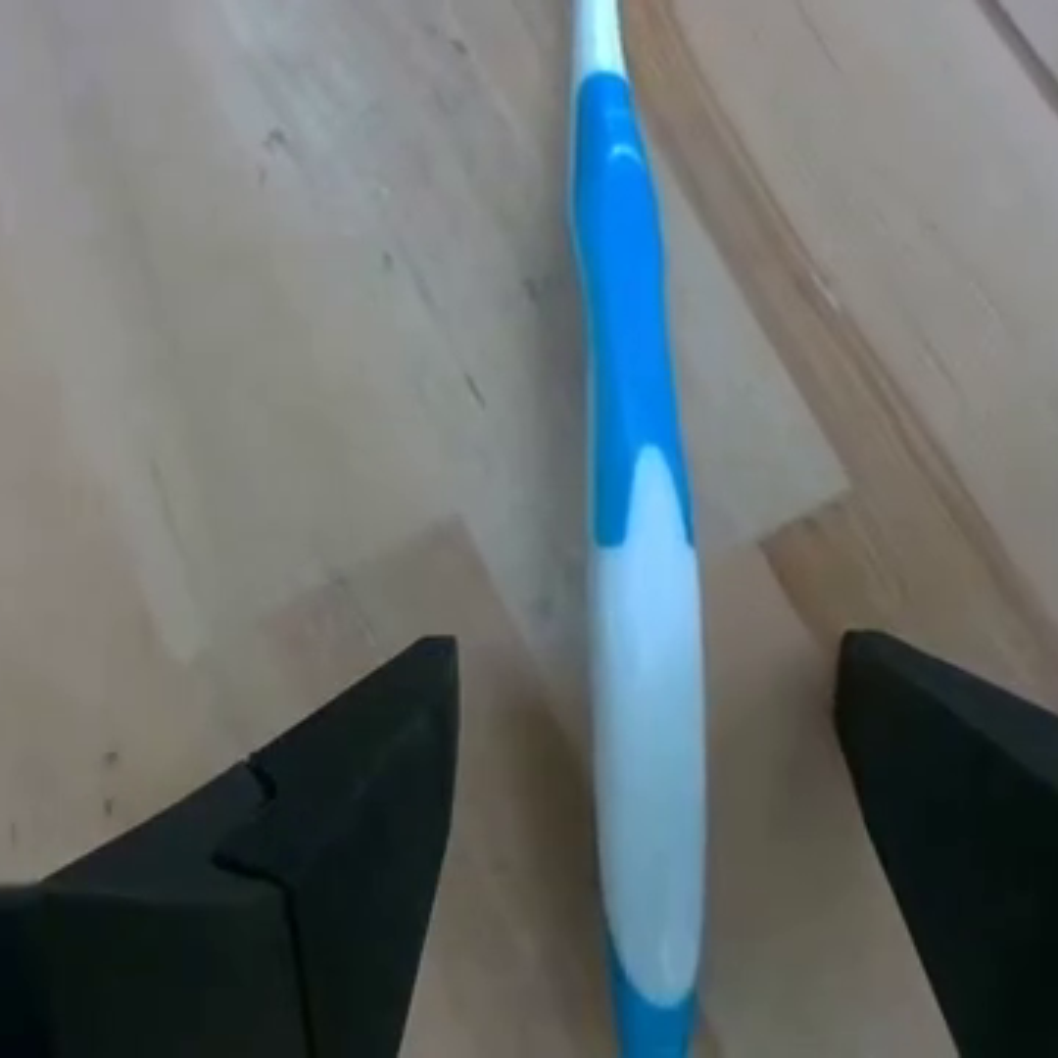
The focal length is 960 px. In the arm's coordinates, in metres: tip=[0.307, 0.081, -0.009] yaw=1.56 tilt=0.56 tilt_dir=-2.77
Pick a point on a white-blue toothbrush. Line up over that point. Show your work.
White-blue toothbrush: pixel (645, 577)
Where the gripper would land: (669, 681)
Offset right in the picture ≈ 0.000 m
Offset up in the picture ≈ 0.011 m
Picture right, in the arm's axes = (cos(yaw), sin(yaw)) = (cos(1.56), sin(1.56)) = (0.011, 1.000)
Picture up, in the arm's axes = (-sin(yaw), cos(yaw)) = (-1.000, 0.011)
Move = offset right × picture right + offset up × picture up = 0.000 × (0.011, 1.000) + 0.011 × (-1.000, 0.011) = (-0.011, 0.000) m
Goal = tip + move = (0.307, 0.081) + (-0.011, 0.000) = (0.296, 0.081) m
Distance to move = √((-0.011)² + 0.000²) = 0.011 m
Lined up already (within 0.02 m)? 0.011 < 0.02, so yes
